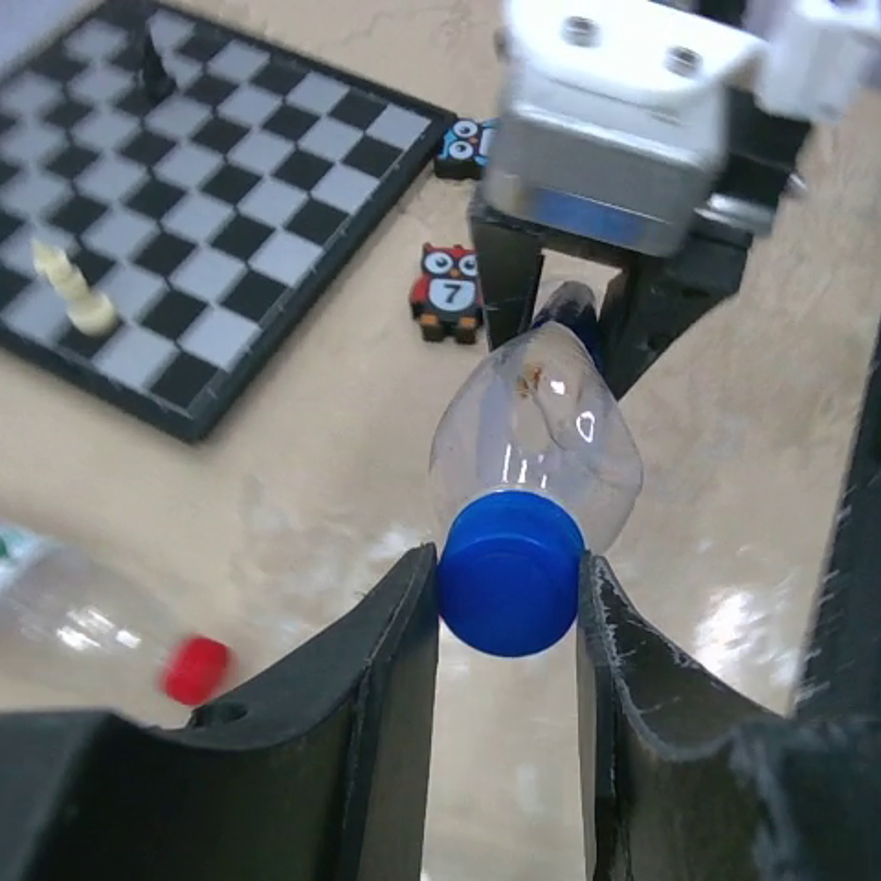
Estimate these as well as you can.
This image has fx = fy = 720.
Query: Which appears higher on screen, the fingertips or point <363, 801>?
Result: In the 2D image, the fingertips appear higher than point <363, 801>.
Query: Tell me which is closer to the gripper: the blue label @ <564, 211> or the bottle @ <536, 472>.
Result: Comparing distances from the fingertips to the blue label @ <564, 211> and to the bottle @ <536, 472>, the shorter one belongs to the bottle.
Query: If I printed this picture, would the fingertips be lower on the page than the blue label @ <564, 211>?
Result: Yes.
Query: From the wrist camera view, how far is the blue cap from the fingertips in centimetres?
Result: Distance from the fingertips to the blue cap: 0.9 cm.
